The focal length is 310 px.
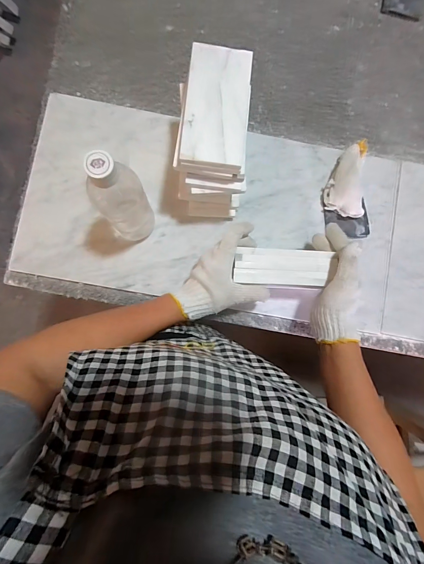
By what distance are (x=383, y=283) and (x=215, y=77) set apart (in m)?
0.41

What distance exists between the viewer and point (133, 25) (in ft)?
1.84

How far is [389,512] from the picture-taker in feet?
0.67

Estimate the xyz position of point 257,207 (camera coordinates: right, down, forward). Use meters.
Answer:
(0.077, -0.125, 0.522)

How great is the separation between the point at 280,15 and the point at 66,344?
0.66 m

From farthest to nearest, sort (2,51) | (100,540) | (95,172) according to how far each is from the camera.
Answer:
(2,51), (95,172), (100,540)

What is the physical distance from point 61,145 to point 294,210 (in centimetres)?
40.2

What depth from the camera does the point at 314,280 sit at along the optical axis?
17.34 inches

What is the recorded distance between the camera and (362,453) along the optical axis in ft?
0.75

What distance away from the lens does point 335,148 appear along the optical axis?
0.55 metres

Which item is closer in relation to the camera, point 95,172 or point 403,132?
point 95,172

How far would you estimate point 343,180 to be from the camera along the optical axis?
50.7 centimetres

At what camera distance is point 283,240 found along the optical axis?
20.63 inches

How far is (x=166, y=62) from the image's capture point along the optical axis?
1.840ft

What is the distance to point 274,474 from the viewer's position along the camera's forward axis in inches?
7.22

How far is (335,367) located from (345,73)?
0.53 m

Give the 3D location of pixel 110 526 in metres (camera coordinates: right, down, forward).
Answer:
(-0.046, 0.111, 0.141)

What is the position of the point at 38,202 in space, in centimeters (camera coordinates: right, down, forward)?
(-28.3, -13.1, 50.7)

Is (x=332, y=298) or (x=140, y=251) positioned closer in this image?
(x=332, y=298)

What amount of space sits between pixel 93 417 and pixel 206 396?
73 mm

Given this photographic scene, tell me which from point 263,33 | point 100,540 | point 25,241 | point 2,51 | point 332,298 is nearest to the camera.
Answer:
point 100,540

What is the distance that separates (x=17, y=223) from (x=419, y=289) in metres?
0.67

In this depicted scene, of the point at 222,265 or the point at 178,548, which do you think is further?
the point at 222,265
